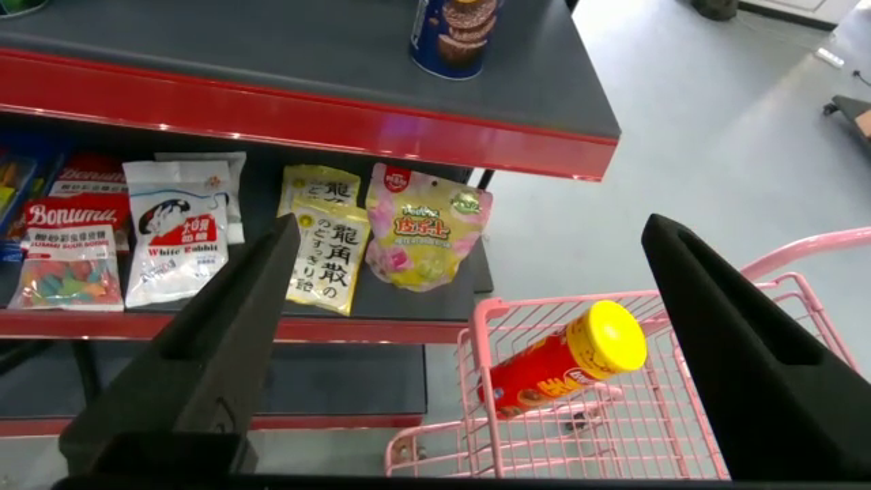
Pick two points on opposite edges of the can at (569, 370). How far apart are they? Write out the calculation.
Physical span ≈ 6.2 cm
Opposite edges: (555, 334), (577, 391)
Span in the image = √((577 - 555)² + (391 - 334)²) = 61 px
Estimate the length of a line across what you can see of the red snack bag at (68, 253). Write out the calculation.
Physical span ≈ 16.0 cm
Opposite edges: (67, 308), (70, 198)
Span in the image = √((70 - 67)² + (308 - 198)²) = 110 px
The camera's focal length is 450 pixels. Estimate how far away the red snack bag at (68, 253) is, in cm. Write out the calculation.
Distance from the camera = focal length · physical span / span in the image = 450 · 16.0 / 110 = 65.5 cm
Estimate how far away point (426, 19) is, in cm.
34.6
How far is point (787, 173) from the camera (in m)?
2.230
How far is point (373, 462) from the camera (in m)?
1.037
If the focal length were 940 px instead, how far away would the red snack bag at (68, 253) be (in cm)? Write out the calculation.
Distance from the camera = focal length · physical span / span in the image = 940 · 16.0 / 110 = 136.7 cm
